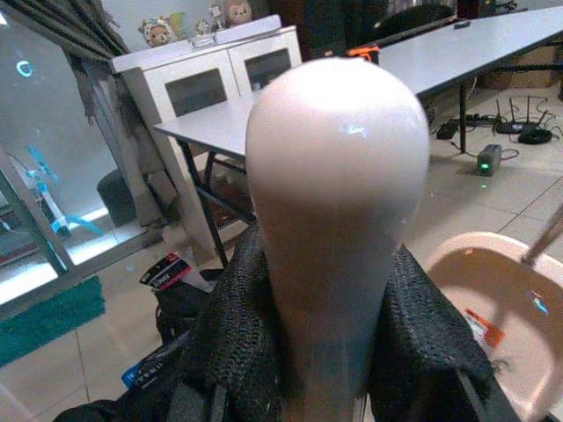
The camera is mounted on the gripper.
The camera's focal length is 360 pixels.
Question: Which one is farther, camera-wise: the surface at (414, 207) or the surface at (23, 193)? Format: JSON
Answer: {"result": "surface at (23, 193)"}

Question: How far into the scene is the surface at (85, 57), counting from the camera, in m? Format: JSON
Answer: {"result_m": 1.33}

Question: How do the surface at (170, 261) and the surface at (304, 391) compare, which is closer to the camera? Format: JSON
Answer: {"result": "surface at (304, 391)"}

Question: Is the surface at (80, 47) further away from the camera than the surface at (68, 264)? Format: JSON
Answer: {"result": false}

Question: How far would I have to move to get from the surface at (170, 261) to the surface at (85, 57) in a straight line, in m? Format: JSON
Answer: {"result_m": 0.93}

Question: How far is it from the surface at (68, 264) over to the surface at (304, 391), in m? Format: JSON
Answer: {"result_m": 1.78}

